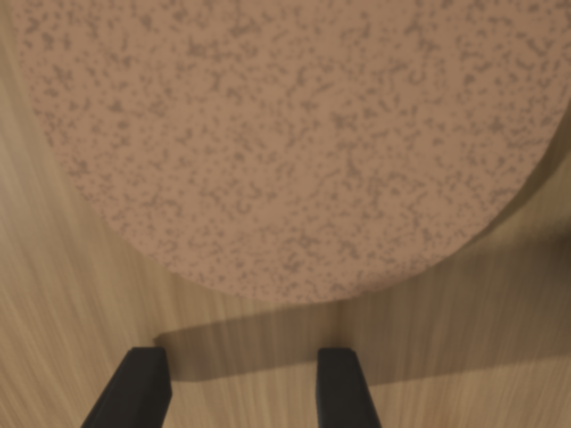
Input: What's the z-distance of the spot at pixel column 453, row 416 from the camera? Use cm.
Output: 10.7 cm from the camera.
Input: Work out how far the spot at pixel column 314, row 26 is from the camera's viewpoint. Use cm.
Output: Maybe 6.0 cm.
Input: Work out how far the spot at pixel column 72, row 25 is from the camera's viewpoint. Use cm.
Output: Approximately 6.1 cm.
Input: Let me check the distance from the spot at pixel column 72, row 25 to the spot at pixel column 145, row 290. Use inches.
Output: My estimate is 2.3 in.
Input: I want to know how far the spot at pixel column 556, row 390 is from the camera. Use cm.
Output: It's about 10.1 cm away.
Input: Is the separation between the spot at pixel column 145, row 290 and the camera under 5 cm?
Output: Nope.
